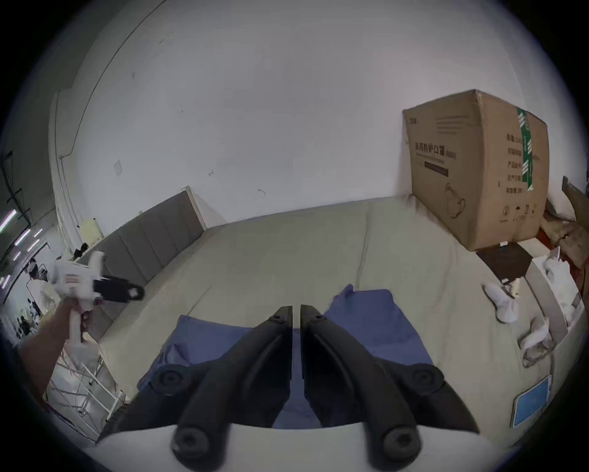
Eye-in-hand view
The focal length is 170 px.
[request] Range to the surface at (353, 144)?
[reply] 834 millimeters.
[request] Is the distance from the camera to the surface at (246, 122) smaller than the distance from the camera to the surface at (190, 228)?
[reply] Yes.
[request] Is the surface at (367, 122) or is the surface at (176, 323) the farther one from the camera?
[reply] The surface at (367, 122).
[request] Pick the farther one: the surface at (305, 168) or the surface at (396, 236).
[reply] The surface at (305, 168).
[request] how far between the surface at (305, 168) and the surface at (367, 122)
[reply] 443 millimeters.
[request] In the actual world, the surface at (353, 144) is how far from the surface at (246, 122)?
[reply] 633 millimeters.
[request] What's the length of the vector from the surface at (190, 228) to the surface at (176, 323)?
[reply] 864 millimeters.
